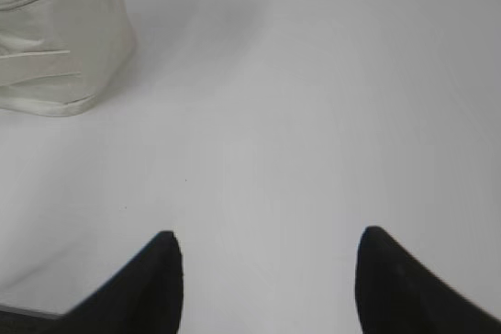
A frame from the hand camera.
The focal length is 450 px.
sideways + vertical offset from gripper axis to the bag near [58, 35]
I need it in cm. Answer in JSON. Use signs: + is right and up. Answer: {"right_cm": -14.9, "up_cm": 2.8}
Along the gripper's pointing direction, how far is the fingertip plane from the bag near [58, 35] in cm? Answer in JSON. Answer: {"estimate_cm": 24.4}
